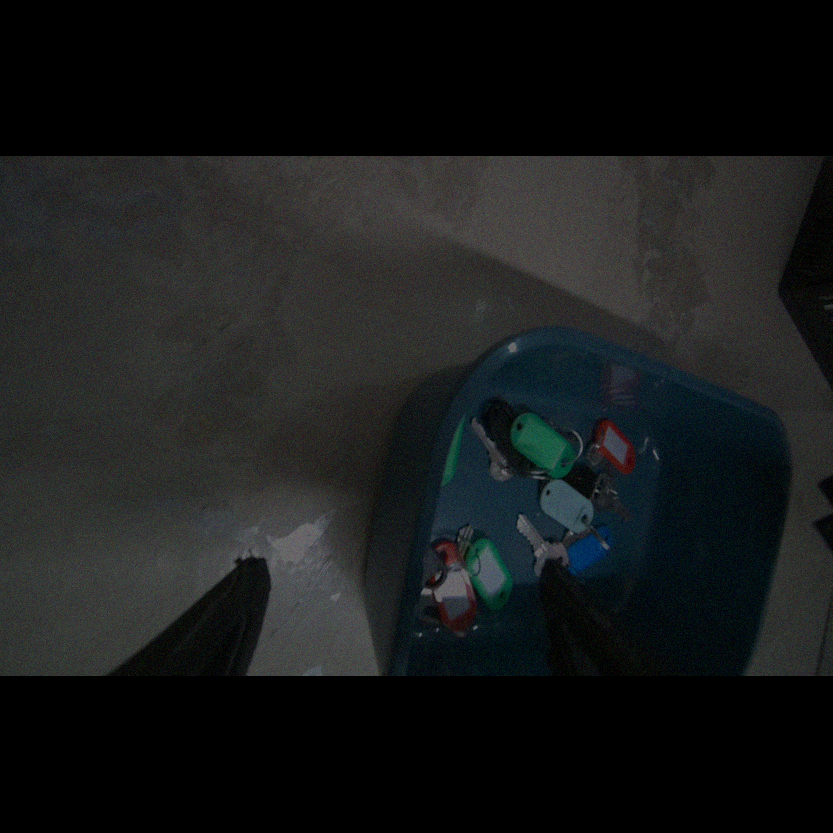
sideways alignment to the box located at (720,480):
0.214 meters right
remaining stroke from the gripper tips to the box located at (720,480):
0.092 meters
